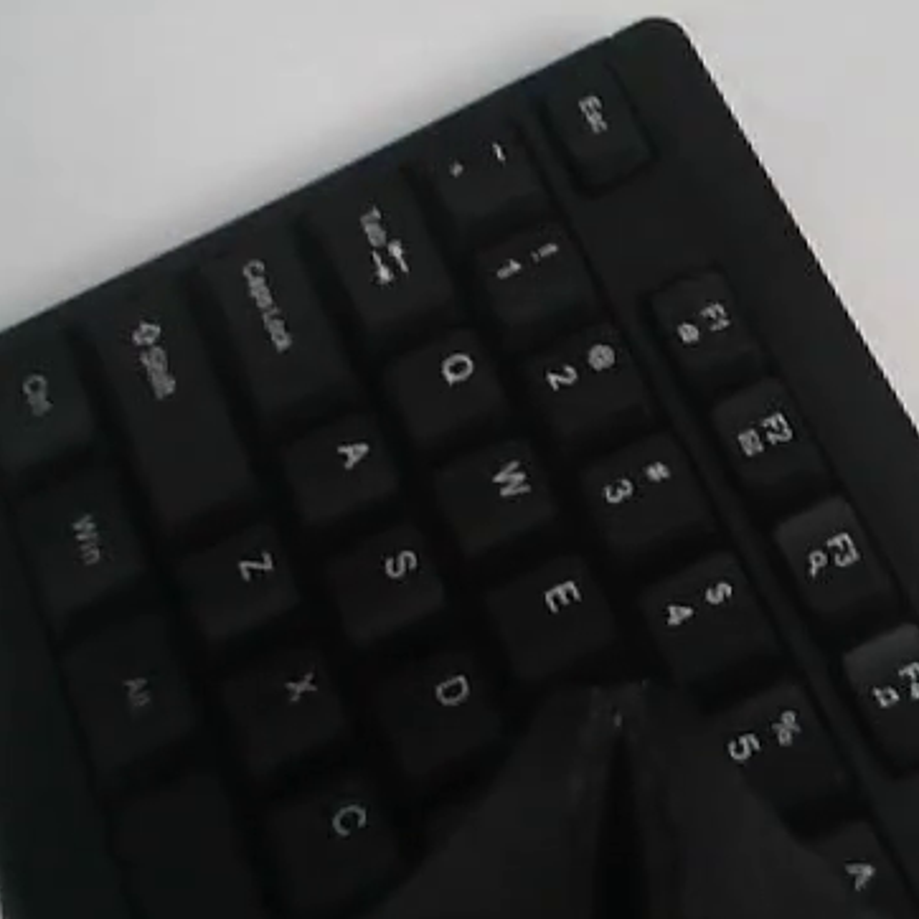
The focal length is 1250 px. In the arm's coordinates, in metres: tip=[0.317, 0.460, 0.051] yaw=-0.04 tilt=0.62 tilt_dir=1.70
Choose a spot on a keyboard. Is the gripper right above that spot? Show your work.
Keyboard: pixel (514, 415)
Going straight down, the gripper lands at: (650, 837)
Gap right in the picture ≈ -0.019 m
Gap up in the picture ≈ 0.059 m
Picture right, in the arm's axes = (cos(yaw), sin(yaw)) = (cos(-0.04), sin(-0.04)) = (0.999, -0.040)
Picture up, in the arm's axes = (-sin(yaw), cos(yaw)) = (0.040, 0.999)
Move = gap right × picture right + gap up × picture up = -0.019 × (0.999, -0.040) + 0.059 × (0.040, 0.999) = (-0.017, 0.060) m
Target = tip + move = (0.317, 0.460) + (-0.017, 0.060) = (0.300, 0.520) m
Distance to move = √((-0.017)² + 0.060²) = 0.062 m
Lined up (within 0.02 m)? 0.062 ≥ 0.02, so no
